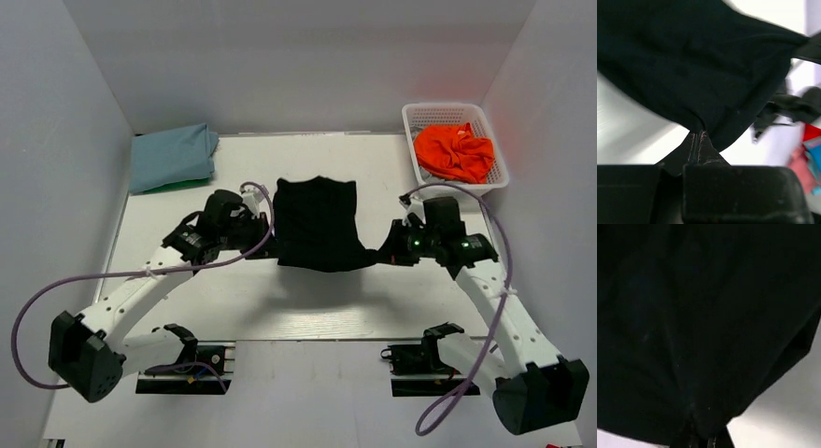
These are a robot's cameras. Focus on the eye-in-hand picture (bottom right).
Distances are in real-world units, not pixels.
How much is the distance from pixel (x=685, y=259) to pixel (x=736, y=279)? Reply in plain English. The distance from pixel (x=685, y=259) to pixel (x=736, y=279) is 5.0 cm.
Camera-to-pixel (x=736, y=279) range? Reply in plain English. The camera depth at pixel (x=736, y=279) is 26.6 cm.
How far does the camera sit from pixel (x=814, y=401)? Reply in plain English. The range from the camera to pixel (x=814, y=401) is 27.4 cm.
